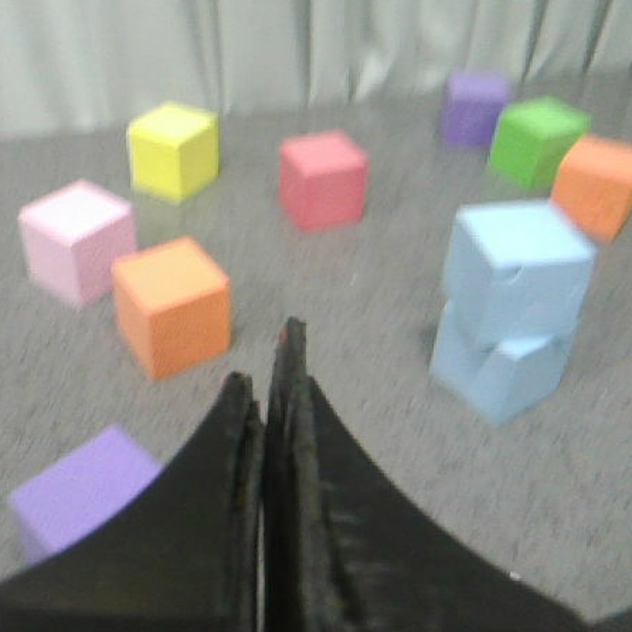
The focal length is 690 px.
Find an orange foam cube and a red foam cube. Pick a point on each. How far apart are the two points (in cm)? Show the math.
Orange foam cube: at (170, 291), depth ≈ 45.1 cm
Red foam cube: at (322, 165), depth ≈ 59.9 cm
Offset in the image plane ≈ 15.0 cm
Depth offset = 59.9 - 45.1 = 14.8 cm
Total distance = √(offset in the image plane² + depth offset²) = √(15.0² + 14.8²) = 21.1 cm
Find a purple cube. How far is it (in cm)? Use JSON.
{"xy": [80, 493], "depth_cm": 32.6}
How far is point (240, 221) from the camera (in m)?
0.638
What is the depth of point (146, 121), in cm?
66.1
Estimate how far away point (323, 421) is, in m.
0.101
